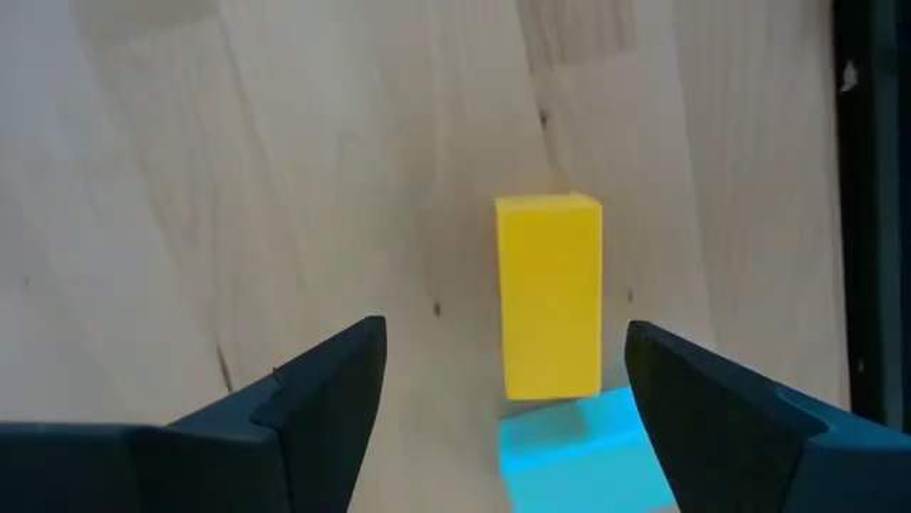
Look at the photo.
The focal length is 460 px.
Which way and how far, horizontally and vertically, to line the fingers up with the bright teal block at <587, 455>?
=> Right 34 millimeters, then down 61 millimeters
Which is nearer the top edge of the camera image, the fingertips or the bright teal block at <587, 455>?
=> The fingertips
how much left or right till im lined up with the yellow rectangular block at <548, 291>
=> Right 17 millimeters
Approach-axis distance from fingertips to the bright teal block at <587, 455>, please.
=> 29 millimeters
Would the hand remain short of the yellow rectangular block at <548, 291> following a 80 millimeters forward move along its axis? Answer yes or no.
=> No
